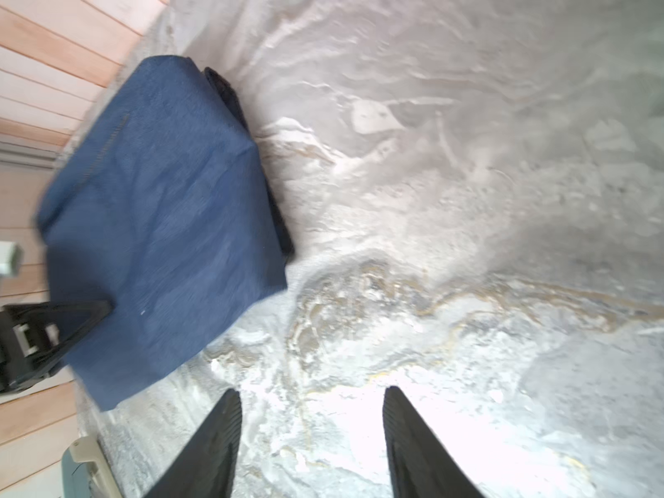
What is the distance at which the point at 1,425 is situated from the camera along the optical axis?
1.545ft

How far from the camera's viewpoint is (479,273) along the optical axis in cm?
15.2

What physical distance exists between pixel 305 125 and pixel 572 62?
147mm

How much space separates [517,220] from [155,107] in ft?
0.90

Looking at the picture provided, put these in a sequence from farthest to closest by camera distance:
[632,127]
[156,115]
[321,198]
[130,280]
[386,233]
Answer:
[130,280]
[156,115]
[321,198]
[386,233]
[632,127]

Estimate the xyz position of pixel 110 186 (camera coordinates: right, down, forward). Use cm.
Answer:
(-22.3, -5.8, 26.4)

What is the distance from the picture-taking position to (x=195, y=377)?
0.971 feet

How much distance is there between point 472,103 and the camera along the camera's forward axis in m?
0.15

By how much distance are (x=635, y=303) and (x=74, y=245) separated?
0.44m

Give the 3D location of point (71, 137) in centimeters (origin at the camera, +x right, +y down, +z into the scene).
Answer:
(-50.2, -19.9, 49.8)

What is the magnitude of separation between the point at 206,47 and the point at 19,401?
0.70 m

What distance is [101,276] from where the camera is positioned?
10.79 inches

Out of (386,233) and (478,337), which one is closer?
(478,337)

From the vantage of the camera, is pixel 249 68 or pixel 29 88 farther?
pixel 29 88

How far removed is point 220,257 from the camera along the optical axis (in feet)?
0.68

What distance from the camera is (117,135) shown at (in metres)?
0.25

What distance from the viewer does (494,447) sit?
0.15 meters

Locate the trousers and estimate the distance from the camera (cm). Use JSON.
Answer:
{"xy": [164, 224], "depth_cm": 23.8}
